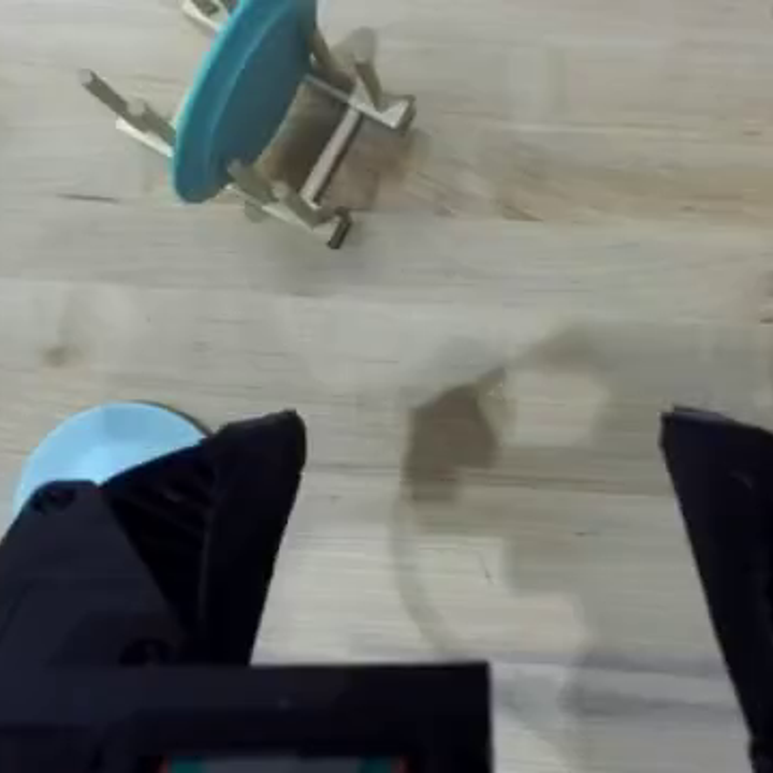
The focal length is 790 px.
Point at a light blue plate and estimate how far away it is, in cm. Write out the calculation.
Location: (104, 447)
Edge pixels: (19, 476), (179, 412)
Size in the image = sqrt((179 - 19)**2 + (476 - 412)**2) = 172 px
Physical size ~ 8.9 cm
Distance = focal length * physical size / size in the image = 790 * 8.9 / 172 = 40.9 cm
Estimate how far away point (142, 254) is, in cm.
41.1
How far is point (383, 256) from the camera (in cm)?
40.5
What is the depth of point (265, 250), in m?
0.408
